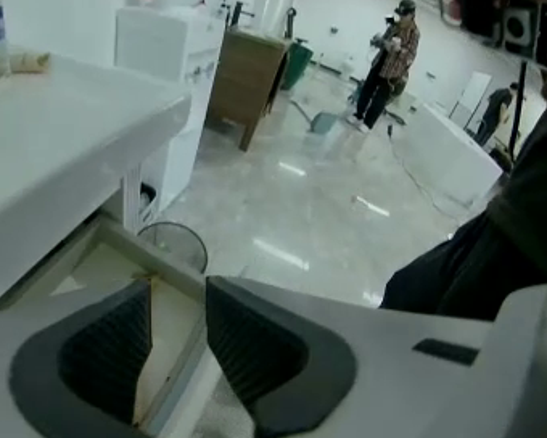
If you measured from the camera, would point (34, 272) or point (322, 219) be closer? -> Pretty sure it's point (34, 272).
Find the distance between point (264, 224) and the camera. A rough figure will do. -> Estimated at 1327 mm.
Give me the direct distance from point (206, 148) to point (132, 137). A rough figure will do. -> approx 1409 mm
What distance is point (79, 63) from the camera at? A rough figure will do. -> 215 mm or so.
